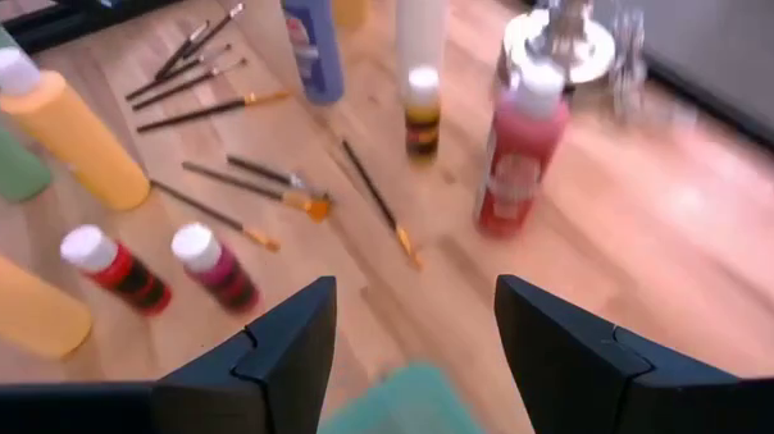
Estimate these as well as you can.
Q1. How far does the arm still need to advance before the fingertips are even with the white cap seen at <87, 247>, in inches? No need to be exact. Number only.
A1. 6

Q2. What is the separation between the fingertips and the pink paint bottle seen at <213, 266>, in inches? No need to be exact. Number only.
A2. 9

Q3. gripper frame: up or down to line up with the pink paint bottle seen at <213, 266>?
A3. down

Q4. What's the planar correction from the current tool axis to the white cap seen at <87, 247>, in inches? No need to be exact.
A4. left: 8 and down: 2

